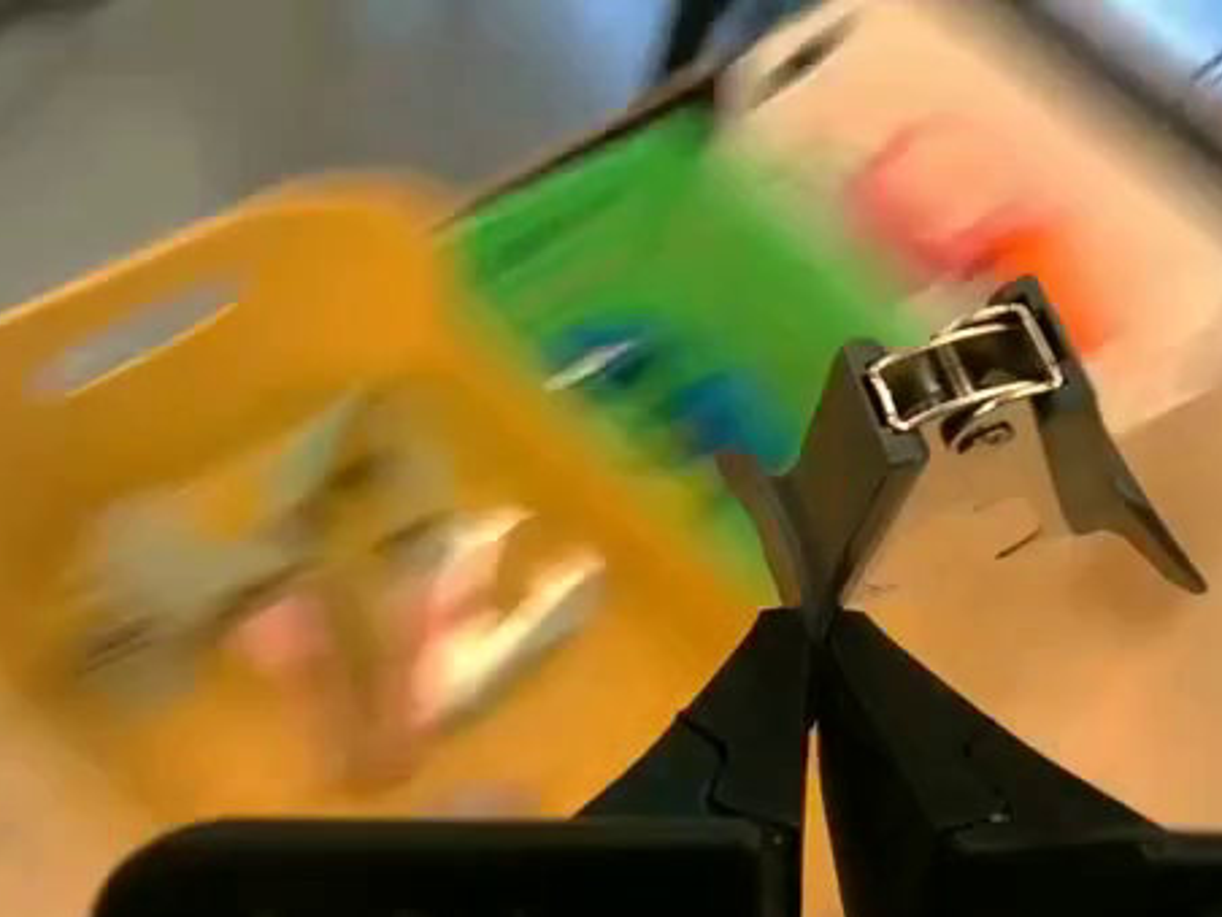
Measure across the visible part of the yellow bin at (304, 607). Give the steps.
Physical span ~ 15.6 cm
Edges: (49, 295), (455, 791)
Apparent span = sqrt((455 - 49)**2 + (791 - 295)**2) = 641 px
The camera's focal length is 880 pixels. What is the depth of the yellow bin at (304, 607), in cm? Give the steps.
Distance from the camera = focal length * physical span / apparent span = 880 * 15.6 / 641 = 21.4 cm
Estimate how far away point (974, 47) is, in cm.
37.4
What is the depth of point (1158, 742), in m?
0.331
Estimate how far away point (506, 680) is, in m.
0.258
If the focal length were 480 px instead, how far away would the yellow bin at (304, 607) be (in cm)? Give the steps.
Distance from the camera = focal length * physical span / apparent span = 480 * 15.6 / 641 = 11.7 cm
